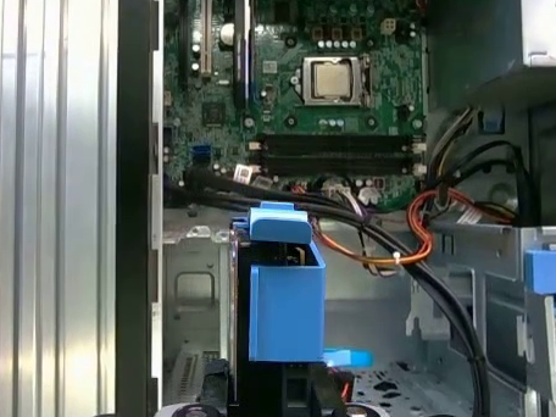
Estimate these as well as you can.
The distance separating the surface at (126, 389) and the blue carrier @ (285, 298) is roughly 0.19m.
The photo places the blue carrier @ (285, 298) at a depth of 0.13m.
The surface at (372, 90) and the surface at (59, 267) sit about 0.34m from each other.
